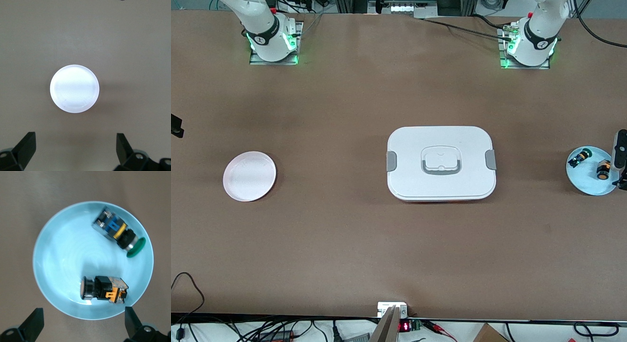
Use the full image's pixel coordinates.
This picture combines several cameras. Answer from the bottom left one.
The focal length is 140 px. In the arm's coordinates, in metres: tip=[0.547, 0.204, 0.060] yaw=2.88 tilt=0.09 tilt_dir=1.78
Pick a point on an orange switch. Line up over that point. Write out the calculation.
Orange switch: pixel (101, 288)
Spot straight below the gripper: (85, 298)
Error right in the image ≈ 0.024 m
Error up in the image ≈ 0.013 m
Image right, in the arm's axes = (cos(yaw), sin(yaw)) = (cos(2.88), sin(2.88)) = (-0.966, 0.259)
Image up, in the arm's axes = (-sin(yaw), cos(yaw)) = (-0.259, -0.966)
Move = error right · image right + error up · image up = 0.024 · (-0.966, 0.259) + 0.013 · (-0.259, -0.966) = (-0.027, -0.006) m
Target = tip + move = (0.547, 0.204) + (-0.027, -0.006) = (0.520, 0.198) m
Length of the move = √((-0.027)² + (-0.006)²) = 0.028 m
Lined up before moving (within 0.02 m)? 0.028 ≥ 0.02, so no
